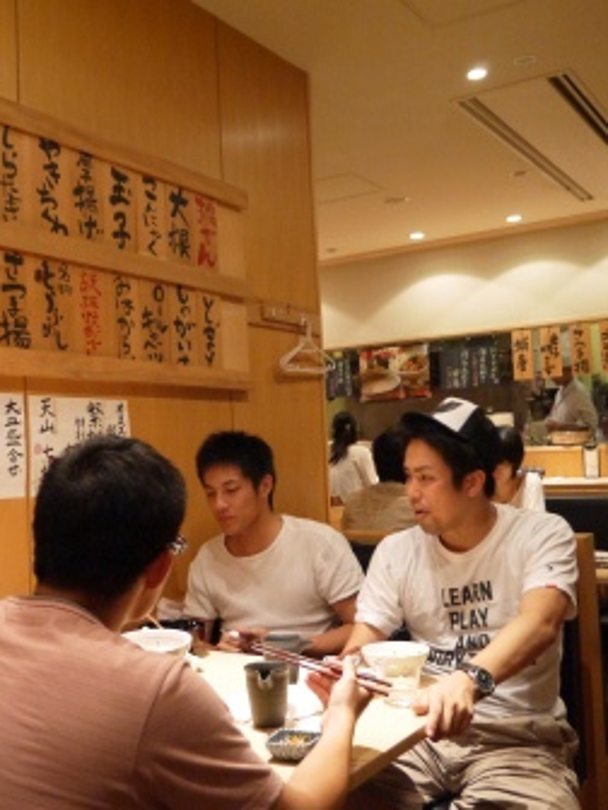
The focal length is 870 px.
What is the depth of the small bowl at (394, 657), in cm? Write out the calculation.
Opposite edges: (361, 654), (428, 651)
Real size ≈ 13.1 cm
Size in the image = √((428 − 361)² + (654 − 651)²) = 67 px
Depth = focal length × real size / size in the image = 870 × 13.1 / 67 = 170.1 cm
